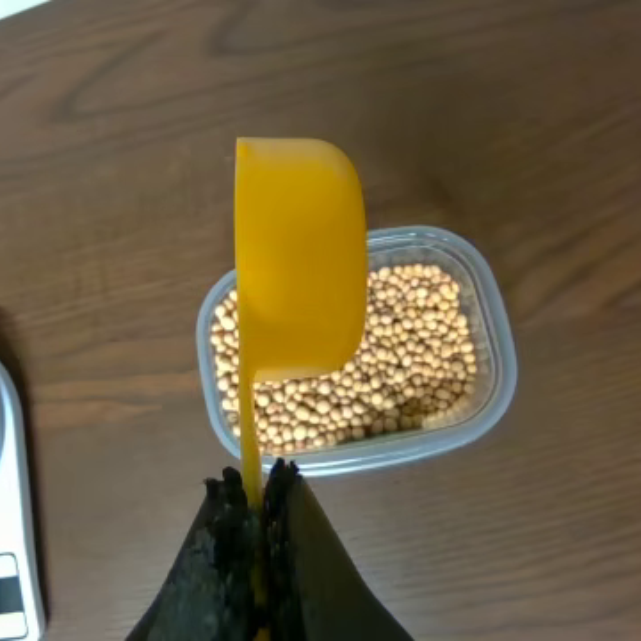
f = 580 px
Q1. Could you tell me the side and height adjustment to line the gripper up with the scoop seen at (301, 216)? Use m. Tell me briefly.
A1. 0.011 m right and 0.043 m up, roughly.

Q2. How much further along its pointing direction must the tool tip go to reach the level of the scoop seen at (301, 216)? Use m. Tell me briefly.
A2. 0.034 m ahead.

